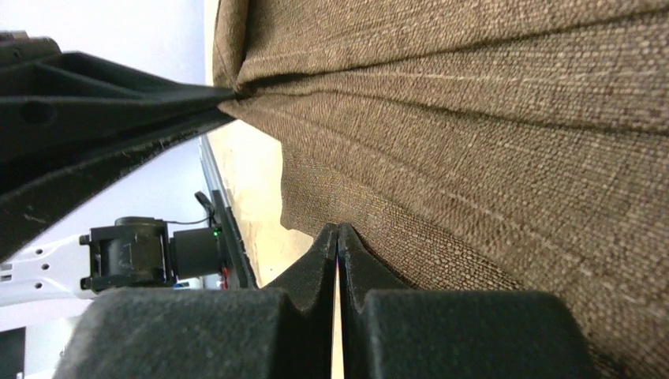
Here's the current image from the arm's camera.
The left/right displacement of the cloth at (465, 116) relative to the tool tip is 32 millimetres right.
